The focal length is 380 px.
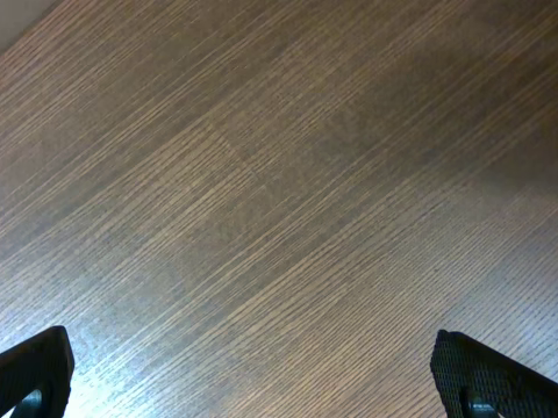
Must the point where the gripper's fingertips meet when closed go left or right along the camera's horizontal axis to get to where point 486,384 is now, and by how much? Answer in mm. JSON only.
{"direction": "right", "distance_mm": 46}

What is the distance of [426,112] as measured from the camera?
0.254 meters

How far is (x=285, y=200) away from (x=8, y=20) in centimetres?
22.8

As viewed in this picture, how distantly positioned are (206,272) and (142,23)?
182mm

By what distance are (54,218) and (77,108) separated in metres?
0.080

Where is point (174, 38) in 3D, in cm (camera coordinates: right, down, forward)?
(-7.4, -12.0, 26.2)

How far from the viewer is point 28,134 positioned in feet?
0.854

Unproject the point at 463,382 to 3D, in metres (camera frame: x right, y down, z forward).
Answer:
(0.041, 0.038, 0.085)

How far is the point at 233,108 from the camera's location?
0.257 meters

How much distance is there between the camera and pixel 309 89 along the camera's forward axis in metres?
0.257

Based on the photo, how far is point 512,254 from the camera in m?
0.248

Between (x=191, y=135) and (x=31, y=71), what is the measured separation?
0.129 meters

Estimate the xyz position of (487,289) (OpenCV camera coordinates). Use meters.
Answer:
(0.134, 0.052, 0.247)

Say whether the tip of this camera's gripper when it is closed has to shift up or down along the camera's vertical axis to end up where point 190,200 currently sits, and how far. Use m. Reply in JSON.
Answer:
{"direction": "up", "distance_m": 0.040}

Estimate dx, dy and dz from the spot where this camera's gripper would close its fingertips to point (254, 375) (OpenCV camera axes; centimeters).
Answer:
(-1.2, 7.5, 15.2)

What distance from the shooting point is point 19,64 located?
0.263m

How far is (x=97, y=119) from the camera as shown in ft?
0.851

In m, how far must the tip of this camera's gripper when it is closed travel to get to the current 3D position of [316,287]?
0.158

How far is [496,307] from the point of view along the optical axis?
0.247m

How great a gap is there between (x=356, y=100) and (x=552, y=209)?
0.145 m

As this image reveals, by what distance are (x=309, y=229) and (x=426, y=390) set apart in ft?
0.416

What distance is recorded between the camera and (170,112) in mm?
258
